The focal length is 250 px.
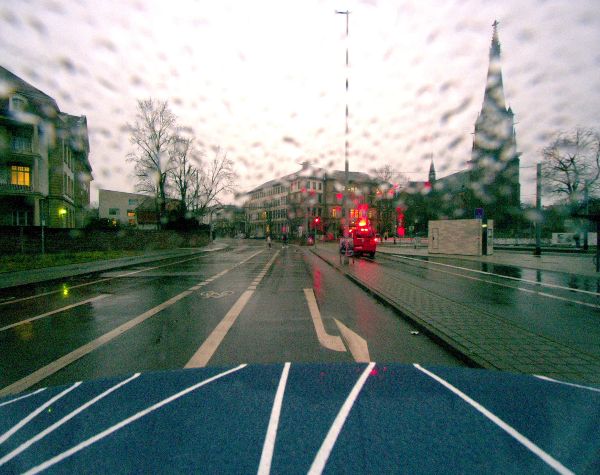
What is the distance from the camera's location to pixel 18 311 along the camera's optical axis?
5811 mm

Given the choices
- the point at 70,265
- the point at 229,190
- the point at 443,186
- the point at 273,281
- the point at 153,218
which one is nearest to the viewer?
the point at 273,281

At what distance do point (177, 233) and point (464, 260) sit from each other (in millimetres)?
30345

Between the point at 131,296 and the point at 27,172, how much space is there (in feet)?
118

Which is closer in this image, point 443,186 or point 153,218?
point 153,218

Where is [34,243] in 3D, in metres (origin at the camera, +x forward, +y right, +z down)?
(20.06, -22.40, 0.47)

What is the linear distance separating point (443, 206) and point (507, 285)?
66362 mm

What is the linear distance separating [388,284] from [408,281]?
1.67 meters

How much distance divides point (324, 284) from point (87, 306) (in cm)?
670

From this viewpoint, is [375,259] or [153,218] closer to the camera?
[375,259]

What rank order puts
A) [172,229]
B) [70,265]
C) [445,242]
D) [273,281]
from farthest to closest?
[172,229], [445,242], [70,265], [273,281]

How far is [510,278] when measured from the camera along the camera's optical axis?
34.3ft

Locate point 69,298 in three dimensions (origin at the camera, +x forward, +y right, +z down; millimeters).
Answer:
(7069, -6802, 1788)

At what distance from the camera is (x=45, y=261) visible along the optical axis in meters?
13.5

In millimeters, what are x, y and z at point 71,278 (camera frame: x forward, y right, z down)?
(9914, -9434, 1692)

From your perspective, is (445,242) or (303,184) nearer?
(445,242)

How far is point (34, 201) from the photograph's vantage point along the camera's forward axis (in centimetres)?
2852

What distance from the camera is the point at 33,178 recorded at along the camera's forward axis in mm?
28512

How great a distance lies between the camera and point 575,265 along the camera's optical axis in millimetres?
14738

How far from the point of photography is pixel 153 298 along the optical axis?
6.90 metres

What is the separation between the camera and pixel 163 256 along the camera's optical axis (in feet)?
64.9

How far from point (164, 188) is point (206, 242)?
10.4m

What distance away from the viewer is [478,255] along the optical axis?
19.0 meters
